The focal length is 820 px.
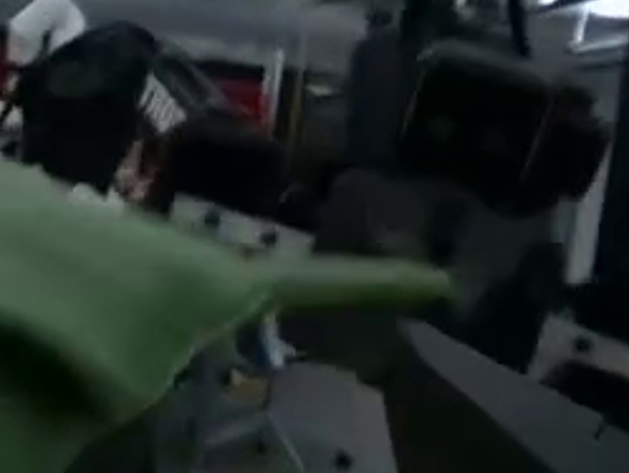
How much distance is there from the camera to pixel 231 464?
3.08 meters

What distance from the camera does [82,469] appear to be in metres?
0.07

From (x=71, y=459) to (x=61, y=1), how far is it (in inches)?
101.91

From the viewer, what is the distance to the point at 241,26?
4.97 m

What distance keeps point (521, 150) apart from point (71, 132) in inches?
14.03

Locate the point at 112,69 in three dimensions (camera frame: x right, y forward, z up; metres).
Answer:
(-0.133, 0.523, 0.110)

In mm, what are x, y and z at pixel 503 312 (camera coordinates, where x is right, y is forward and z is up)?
(53, 245, -22)

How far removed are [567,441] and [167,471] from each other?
9.735 feet

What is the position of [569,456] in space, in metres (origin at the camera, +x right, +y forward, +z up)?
(0.021, 0.073, -0.018)

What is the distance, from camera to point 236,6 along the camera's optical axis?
4956 mm

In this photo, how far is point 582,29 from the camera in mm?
5616

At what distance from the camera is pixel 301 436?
3.58 meters

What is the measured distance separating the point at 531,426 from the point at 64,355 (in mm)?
43

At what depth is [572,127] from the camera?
0.27 m

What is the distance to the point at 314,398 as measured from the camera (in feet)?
13.68

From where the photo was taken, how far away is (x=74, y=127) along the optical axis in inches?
21.11
